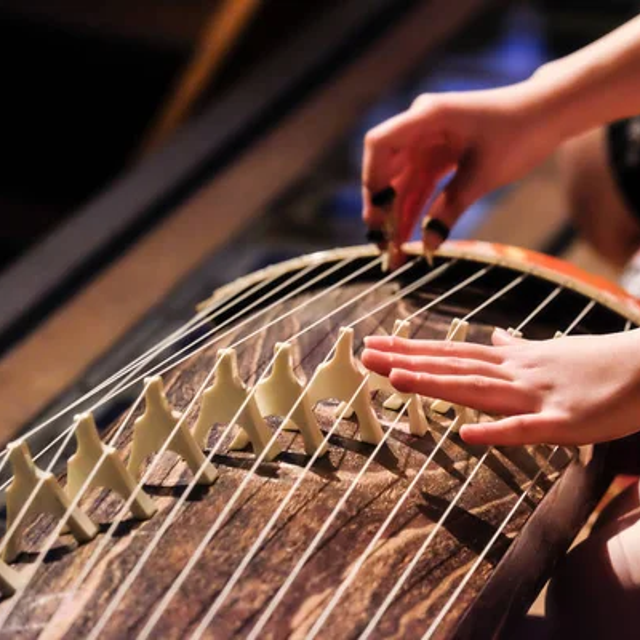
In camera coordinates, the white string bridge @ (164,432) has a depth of 36.0in.
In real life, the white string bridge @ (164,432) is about 2.6in long.
